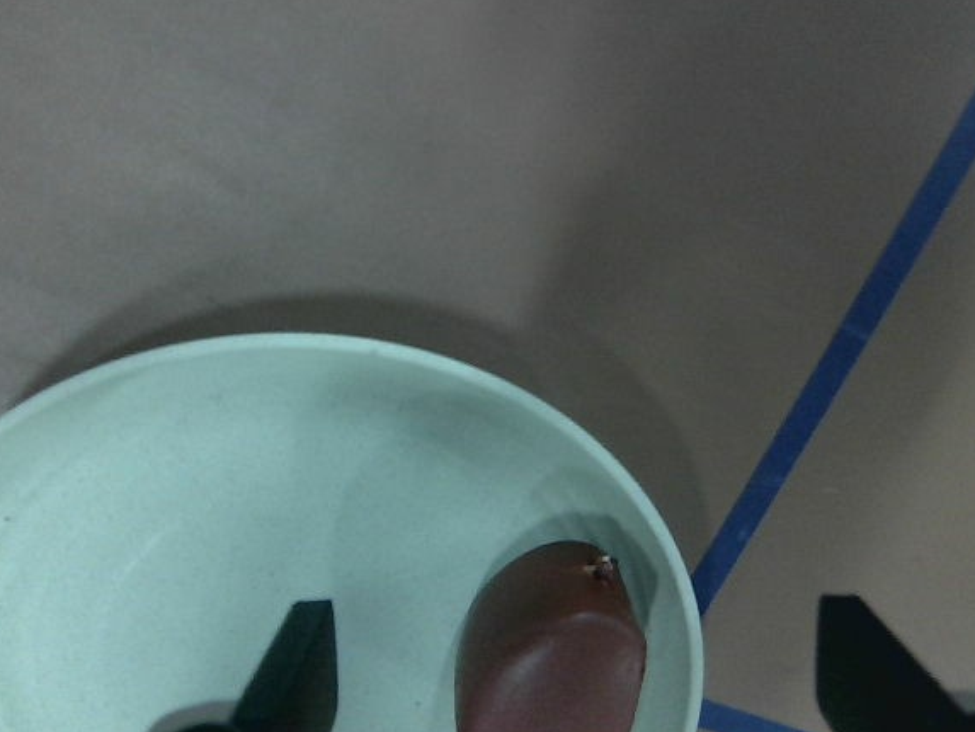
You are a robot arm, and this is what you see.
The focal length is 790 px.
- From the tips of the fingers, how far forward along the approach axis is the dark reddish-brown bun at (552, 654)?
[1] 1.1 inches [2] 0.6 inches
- 2
